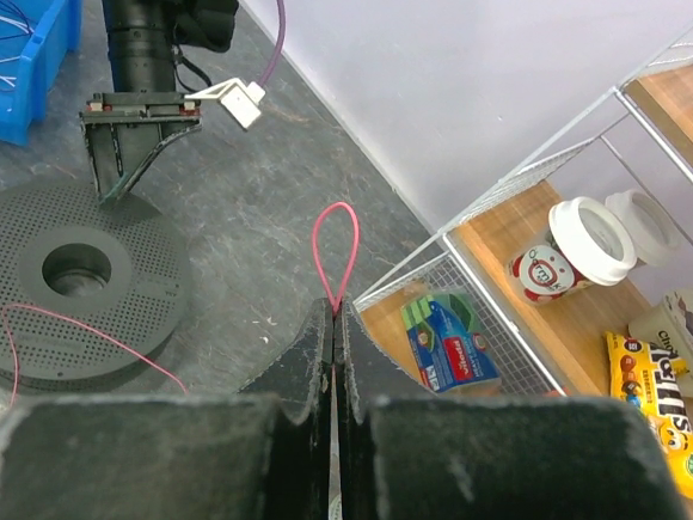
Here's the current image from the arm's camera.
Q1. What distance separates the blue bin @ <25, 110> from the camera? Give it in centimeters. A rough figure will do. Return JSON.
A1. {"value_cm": 46}

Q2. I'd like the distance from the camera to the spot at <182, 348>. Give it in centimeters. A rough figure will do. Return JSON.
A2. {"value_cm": 49}

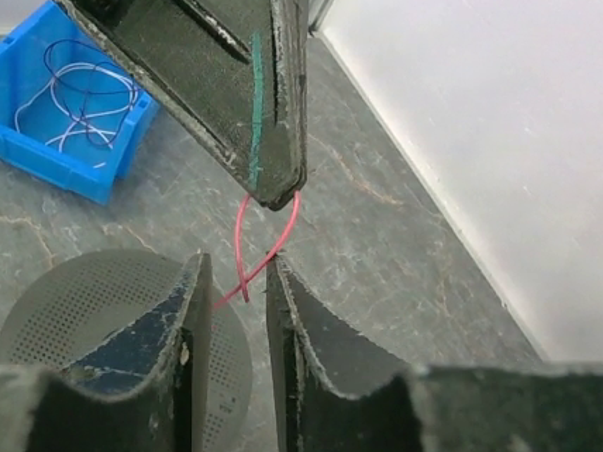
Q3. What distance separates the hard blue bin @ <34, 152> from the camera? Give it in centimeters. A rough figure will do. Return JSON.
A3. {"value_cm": 50}

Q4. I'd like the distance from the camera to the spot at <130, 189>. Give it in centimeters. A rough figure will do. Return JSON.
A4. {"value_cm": 59}

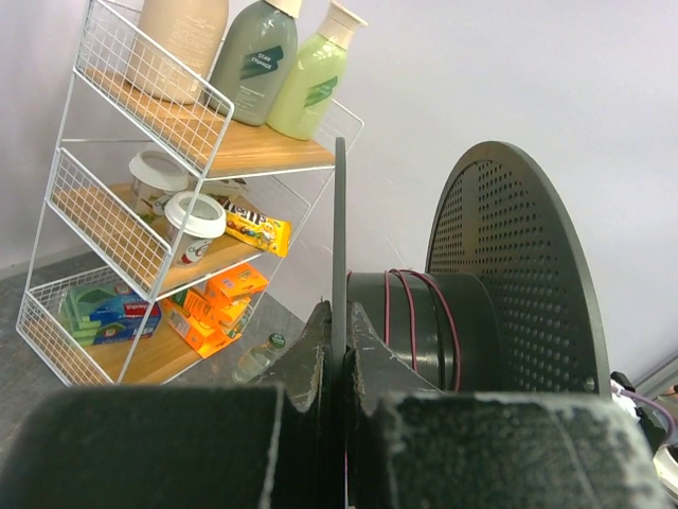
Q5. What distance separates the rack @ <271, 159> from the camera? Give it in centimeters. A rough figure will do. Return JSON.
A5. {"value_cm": 50}

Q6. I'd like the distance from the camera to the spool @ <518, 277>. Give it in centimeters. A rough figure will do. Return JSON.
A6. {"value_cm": 14}

